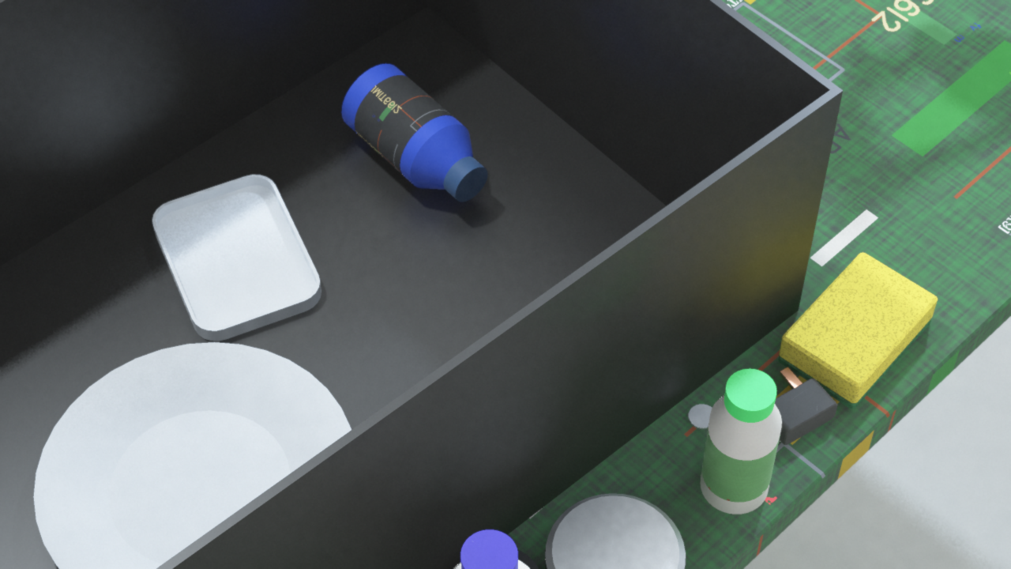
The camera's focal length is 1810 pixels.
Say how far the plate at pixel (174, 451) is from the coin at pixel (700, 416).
343 millimetres

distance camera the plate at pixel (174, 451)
1175 millimetres

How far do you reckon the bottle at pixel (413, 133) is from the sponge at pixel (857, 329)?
336 millimetres

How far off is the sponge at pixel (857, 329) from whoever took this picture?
1201 millimetres

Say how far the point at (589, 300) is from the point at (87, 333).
400 millimetres

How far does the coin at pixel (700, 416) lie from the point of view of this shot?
1193 millimetres

